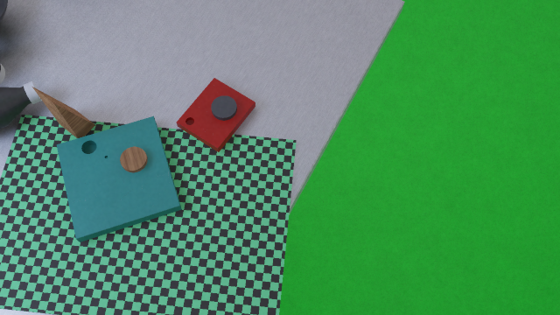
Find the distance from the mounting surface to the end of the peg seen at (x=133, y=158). 0.7 cm
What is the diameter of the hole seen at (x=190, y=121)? 1.2 cm
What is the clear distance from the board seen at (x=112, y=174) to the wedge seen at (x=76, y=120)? 0.5 cm
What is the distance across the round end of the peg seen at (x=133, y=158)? 3.6 cm
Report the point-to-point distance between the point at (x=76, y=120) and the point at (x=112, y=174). 9.0 cm
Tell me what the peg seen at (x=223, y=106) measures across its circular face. 3.7 cm
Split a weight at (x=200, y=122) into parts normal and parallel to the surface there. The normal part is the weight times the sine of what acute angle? 90°
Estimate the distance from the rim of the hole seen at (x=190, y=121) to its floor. 0.7 cm
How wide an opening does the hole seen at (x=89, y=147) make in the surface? 2.1 cm
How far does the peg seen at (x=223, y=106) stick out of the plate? 0.8 cm
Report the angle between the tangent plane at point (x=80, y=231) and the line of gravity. 89°
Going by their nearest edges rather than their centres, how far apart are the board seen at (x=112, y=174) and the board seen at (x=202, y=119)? 2.8 cm
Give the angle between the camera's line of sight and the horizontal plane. 65°
